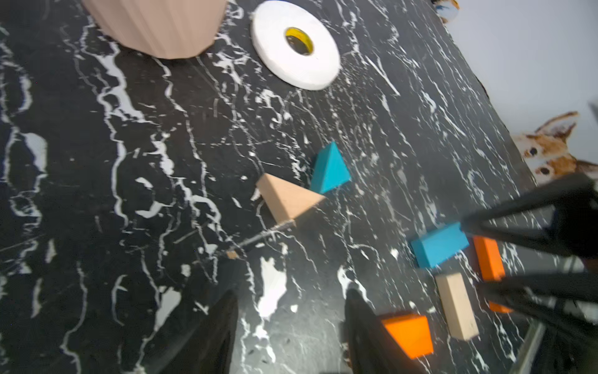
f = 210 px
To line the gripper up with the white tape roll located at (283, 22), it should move 1.1 centimetres to the left and 13.6 centimetres up.
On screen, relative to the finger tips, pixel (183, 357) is lower.
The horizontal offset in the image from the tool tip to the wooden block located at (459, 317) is 18.4 centimetres to the right.
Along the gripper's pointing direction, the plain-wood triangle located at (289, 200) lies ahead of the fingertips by 8.3 centimetres.
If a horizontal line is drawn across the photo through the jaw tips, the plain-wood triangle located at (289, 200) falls above it.
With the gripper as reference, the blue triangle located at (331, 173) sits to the right.
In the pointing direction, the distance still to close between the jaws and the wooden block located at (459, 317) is 8.0 centimetres.
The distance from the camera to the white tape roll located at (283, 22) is 26.2 centimetres.
